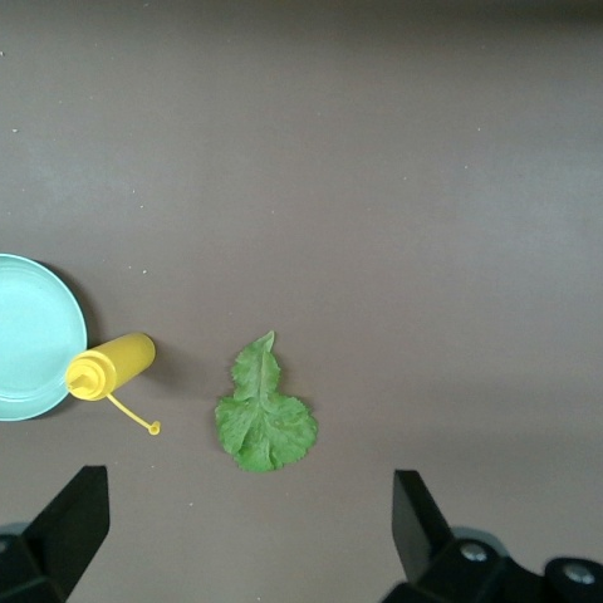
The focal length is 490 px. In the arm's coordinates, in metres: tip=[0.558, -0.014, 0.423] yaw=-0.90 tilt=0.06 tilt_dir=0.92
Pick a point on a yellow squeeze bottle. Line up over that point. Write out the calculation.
Yellow squeeze bottle: pixel (109, 364)
Going straight down, the gripper lands at: (280, 332)
Gap right in the image ≈ -0.156 m
Gap up in the image ≈ -0.013 m
Image right, in the arm's axes = (cos(yaw), sin(yaw)) = (cos(-0.90), sin(-0.90)) = (0.622, -0.783)
Image up, in the arm's axes = (-sin(yaw), cos(yaw)) = (0.783, 0.622)
Move = gap right * image right + gap up * image up = -0.156 * (0.622, -0.783) + (-0.013) * (0.783, 0.622) = (-0.107, 0.114) m
Goal = tip + move = (0.558, -0.014) + (-0.107, 0.114) = (0.451, 0.100) m
Length of the move = sqrt((-0.107)^2 + 0.114^2) = 0.156 m
Lined up before moving (within 0.02 m)? 0.156 >= 0.02, so no
